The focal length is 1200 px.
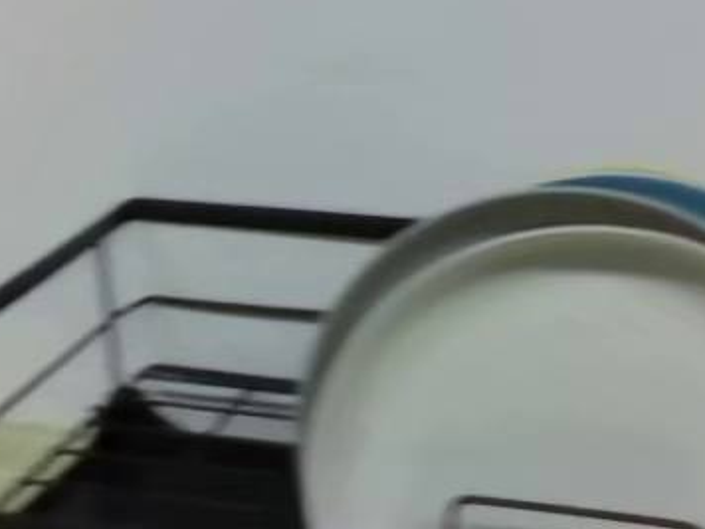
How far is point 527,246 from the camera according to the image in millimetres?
412

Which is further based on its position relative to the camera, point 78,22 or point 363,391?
point 78,22

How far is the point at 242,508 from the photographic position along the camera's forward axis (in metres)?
0.561

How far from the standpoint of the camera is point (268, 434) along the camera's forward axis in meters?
0.645

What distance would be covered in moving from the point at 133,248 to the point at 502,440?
27.7 centimetres

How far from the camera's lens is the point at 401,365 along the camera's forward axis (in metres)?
0.437

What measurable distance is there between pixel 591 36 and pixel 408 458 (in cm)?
21.7

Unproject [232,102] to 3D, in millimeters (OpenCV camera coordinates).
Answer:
(-59, -80, 593)

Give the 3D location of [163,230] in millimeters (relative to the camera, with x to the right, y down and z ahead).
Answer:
(-100, -18, 635)

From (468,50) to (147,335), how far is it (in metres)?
0.240

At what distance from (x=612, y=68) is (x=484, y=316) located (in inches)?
6.80

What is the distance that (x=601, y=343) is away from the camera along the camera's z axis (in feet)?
1.395

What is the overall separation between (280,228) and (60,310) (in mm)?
144

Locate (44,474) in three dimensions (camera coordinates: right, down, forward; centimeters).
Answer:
(-15.9, 10.8, 61.2)

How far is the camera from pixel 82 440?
64.1 centimetres

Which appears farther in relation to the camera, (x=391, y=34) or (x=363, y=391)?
(x=391, y=34)

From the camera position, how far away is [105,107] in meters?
0.609

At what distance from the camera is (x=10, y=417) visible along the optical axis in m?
0.690

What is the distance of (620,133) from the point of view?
55.7 cm

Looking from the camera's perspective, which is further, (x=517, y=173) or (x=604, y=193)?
(x=517, y=173)

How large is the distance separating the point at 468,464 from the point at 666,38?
0.218 m
